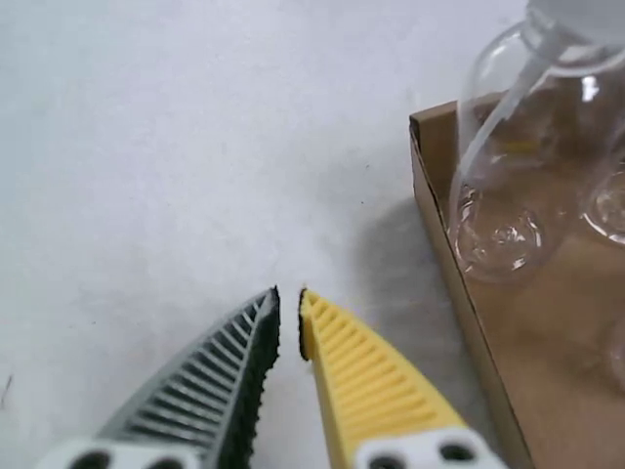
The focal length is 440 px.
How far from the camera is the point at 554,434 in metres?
0.149

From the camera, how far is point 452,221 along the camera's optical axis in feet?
0.599

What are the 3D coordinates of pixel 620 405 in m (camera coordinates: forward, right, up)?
(0.148, 0.104, -0.058)

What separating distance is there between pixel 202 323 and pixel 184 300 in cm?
1.6

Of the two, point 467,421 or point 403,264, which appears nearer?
point 467,421

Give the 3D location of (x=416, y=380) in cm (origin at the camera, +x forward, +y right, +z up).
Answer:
(9.5, 2.2, -3.1)

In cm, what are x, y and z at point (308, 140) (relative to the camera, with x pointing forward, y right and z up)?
(23.4, -0.3, 5.0)

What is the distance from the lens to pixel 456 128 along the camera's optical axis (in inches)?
6.23

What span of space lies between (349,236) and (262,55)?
0.141 m

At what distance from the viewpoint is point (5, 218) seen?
253 mm

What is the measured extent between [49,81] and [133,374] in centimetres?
22.9

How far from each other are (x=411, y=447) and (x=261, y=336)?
0.156 ft

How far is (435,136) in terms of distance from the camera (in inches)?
6.36

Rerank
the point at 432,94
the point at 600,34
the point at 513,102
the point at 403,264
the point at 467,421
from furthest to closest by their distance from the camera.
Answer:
the point at 432,94, the point at 403,264, the point at 467,421, the point at 513,102, the point at 600,34

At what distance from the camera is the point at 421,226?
0.645 ft

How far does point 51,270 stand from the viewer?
229 millimetres

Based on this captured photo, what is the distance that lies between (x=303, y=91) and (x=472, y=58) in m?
0.093

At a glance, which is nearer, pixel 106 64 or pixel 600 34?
pixel 600 34

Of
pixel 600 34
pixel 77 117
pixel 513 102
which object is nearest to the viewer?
pixel 600 34

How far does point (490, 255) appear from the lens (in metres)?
0.180

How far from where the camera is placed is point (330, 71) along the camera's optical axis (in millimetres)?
255

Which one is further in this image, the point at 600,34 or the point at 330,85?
the point at 330,85

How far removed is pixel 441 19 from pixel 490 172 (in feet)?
0.522
